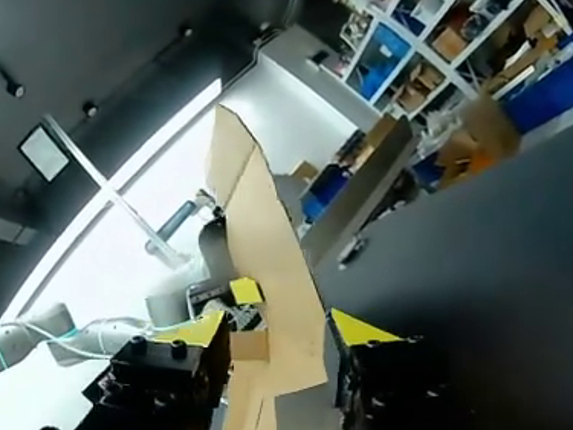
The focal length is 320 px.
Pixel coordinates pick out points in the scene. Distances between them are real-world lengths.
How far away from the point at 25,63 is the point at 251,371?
2.905m

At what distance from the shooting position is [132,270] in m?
3.140

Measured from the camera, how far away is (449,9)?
196.0cm

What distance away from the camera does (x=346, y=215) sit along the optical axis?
204.4cm

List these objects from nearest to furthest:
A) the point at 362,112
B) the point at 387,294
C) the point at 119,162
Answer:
the point at 387,294 → the point at 119,162 → the point at 362,112

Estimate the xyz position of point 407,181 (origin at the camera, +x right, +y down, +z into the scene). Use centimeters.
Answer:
(125.0, -33.9, 316.1)

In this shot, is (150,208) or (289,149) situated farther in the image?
(289,149)

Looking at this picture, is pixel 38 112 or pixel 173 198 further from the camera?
pixel 173 198

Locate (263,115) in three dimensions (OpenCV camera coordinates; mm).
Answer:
(-276, -1201, 3768)

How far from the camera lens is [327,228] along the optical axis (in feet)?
6.461

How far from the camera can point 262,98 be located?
3808mm

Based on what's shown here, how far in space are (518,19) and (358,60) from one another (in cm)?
181.8

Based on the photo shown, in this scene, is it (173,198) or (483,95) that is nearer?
(483,95)

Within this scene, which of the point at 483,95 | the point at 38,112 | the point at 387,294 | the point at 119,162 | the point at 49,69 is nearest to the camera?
the point at 387,294

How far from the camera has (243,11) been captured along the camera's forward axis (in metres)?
3.397

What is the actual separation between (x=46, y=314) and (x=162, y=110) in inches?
132.86

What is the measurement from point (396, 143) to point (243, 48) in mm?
2587

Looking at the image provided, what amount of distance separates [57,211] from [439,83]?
170.52 inches

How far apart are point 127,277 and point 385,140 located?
2.858 meters

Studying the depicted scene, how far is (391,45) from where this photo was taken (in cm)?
257.1

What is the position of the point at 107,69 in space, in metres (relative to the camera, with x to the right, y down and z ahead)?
(-1.889, -1.517, 2.769)

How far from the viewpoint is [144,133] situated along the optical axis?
338.5cm

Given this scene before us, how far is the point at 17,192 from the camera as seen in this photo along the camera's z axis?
2.671m
